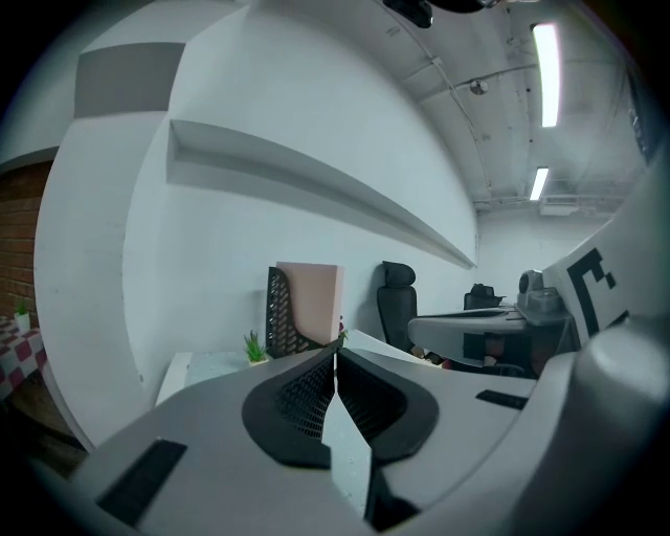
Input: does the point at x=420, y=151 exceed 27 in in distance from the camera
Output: yes
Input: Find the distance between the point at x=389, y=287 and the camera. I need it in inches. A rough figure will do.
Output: 37 in
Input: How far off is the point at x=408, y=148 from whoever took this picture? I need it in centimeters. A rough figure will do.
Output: 100 cm
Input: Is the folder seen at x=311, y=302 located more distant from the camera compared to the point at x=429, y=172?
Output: no
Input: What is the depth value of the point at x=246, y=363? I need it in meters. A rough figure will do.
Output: 0.42 m
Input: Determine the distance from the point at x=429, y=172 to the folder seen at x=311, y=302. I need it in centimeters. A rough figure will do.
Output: 162 cm
